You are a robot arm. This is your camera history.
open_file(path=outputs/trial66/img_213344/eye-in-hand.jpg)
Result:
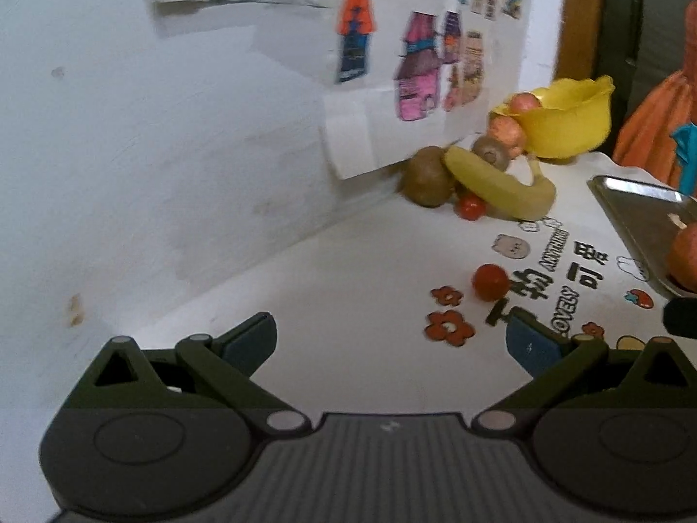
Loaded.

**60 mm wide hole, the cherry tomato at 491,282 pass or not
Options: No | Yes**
Yes

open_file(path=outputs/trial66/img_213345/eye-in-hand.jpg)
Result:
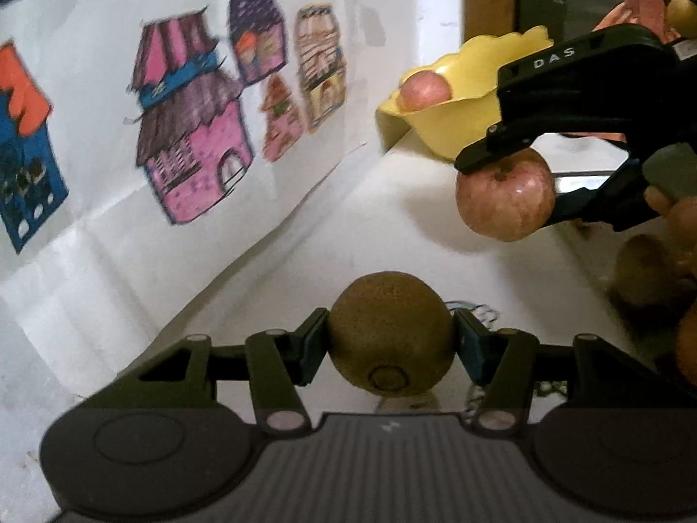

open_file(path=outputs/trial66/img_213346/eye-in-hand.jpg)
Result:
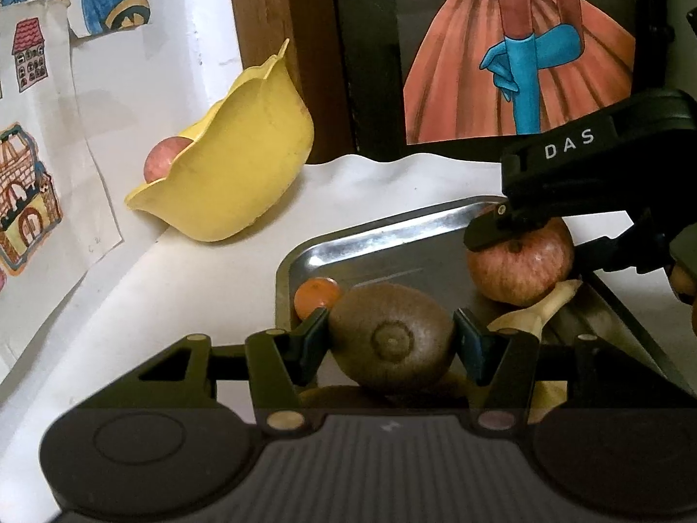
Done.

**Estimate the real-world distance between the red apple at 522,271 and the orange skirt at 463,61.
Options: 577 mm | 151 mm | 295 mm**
577 mm

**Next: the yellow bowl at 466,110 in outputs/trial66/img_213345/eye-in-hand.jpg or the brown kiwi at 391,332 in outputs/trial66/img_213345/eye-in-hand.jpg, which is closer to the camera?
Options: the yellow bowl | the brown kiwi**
the brown kiwi

